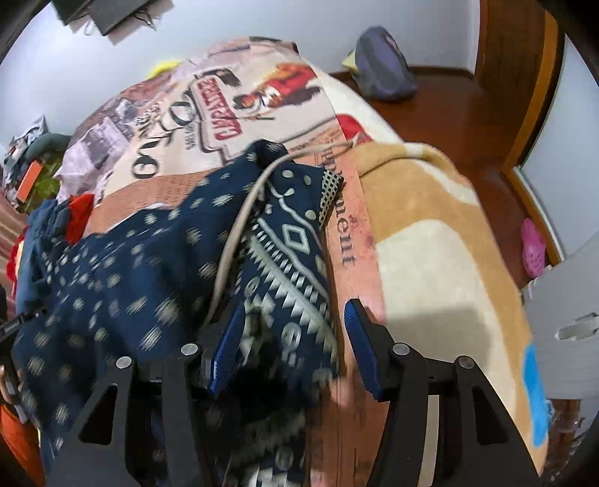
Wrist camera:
What is the depth value of the beige drawstring at pixel 240,217?
That's 15.9 centimetres.
Compared with the spot at 118,209, is the purple bag at pixel 382,63 farther from the camera?
Yes
What's the range from the camera to the spot at 149,344?
10.6 centimetres, roughly.
Camera distance of the spot at 149,279?
Estimated at 12.1 centimetres.
I'm trying to tell which is farther from the camera, the spot at 187,115 or the spot at 167,332.
The spot at 187,115 is further away.
I need the actual distance from the beige drawstring at pixel 240,217 to the spot at 149,279, not the on-screen one.
I'd say 7.5 centimetres.
